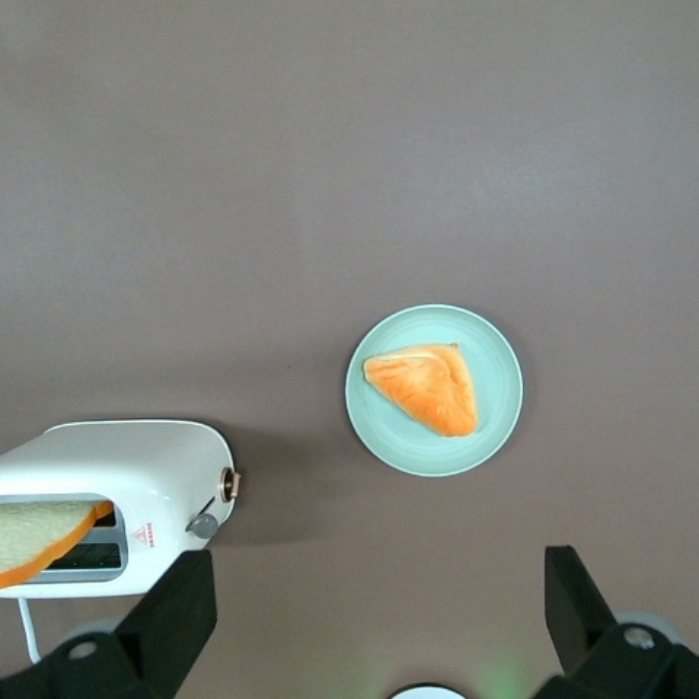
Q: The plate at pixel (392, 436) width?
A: Approximately 20.1 centimetres
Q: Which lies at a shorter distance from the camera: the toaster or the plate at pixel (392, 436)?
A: The toaster
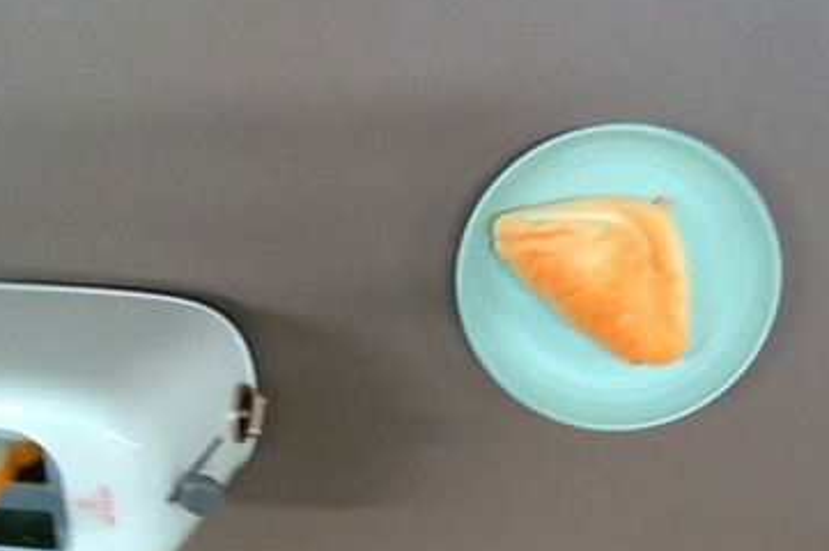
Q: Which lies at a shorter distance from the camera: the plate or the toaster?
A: The toaster
